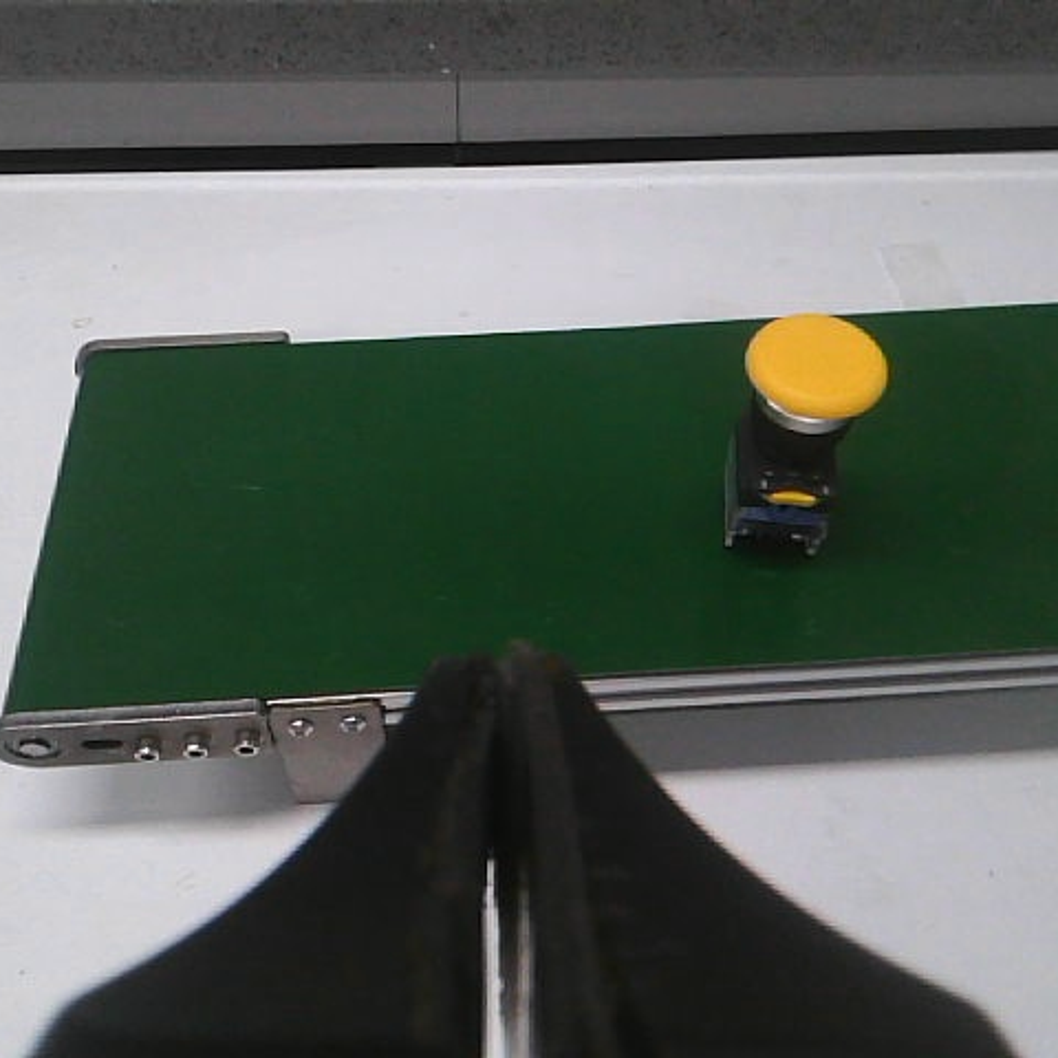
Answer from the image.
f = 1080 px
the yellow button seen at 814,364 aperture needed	4 cm.
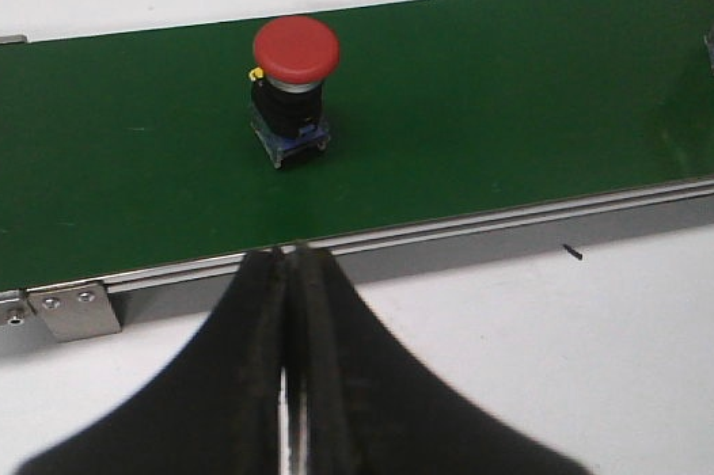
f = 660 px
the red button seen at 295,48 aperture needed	4 cm.
